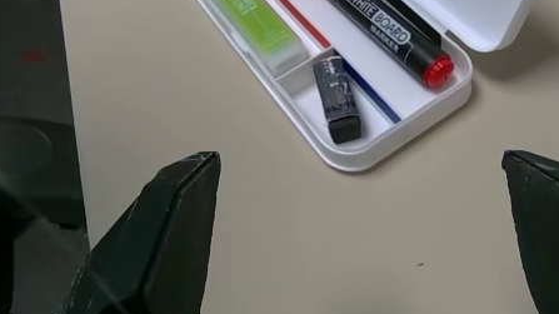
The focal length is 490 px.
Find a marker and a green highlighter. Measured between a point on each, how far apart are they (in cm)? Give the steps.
Marker: at (429, 65), depth ≈ 23.9 cm
Green highlighter: at (269, 35), depth ≈ 27.0 cm
Difference in the image plane ≈ 8.4 cm
Depth difference = 27.0 - 23.9 = 3.1 cm
Straight-line distance = √(difference in the image plane² + depth difference²) = √(8.4² + 3.1²) = 9.0 cm
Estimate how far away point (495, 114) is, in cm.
24.1
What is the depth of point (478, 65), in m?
0.26
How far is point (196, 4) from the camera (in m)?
0.31
